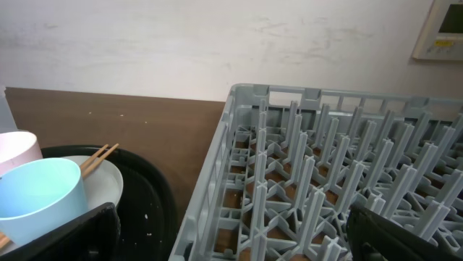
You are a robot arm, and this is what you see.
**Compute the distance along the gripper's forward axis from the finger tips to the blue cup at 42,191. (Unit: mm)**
126

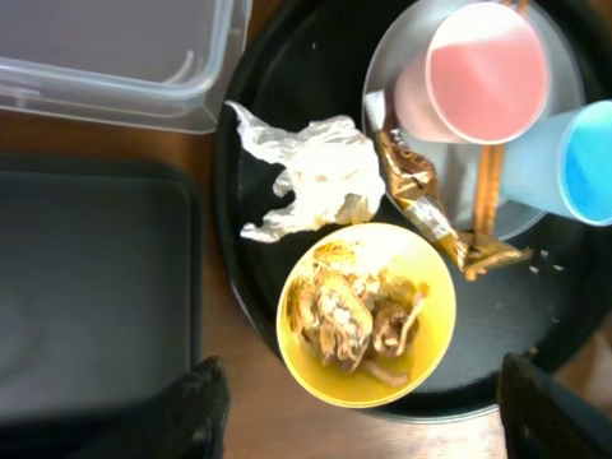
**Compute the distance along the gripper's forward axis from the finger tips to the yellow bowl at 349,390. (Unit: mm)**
131

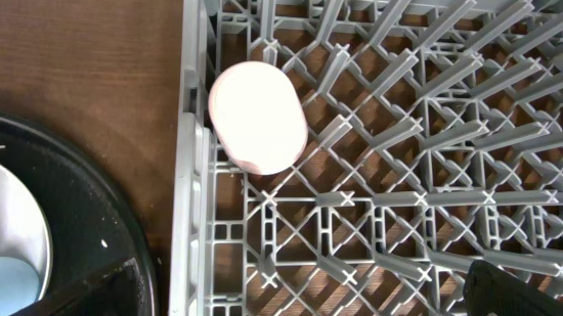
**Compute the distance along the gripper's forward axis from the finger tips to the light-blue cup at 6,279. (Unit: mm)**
107

